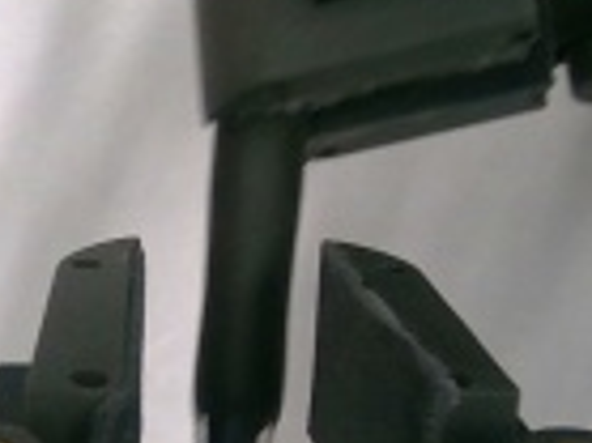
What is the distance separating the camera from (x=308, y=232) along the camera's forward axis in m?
0.187

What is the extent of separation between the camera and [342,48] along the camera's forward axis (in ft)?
0.335

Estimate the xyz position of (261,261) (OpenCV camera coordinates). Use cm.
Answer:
(-0.4, 0.5, 11.0)

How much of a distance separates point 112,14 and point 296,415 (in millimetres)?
87

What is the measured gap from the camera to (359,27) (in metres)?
0.102

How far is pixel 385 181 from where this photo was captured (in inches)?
7.63

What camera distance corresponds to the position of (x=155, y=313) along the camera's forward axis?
175mm

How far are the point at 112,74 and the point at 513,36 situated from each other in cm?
10.0

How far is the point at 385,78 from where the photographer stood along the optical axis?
107 mm

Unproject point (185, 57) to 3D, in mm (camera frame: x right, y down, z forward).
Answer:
(-23, -33, 187)

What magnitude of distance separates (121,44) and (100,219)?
36mm

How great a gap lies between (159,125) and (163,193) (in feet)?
0.045

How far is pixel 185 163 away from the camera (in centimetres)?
18.2

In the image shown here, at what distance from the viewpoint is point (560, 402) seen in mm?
195

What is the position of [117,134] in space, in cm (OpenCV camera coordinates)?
(-3.5, -1.7, 18.0)

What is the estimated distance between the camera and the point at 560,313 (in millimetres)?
199
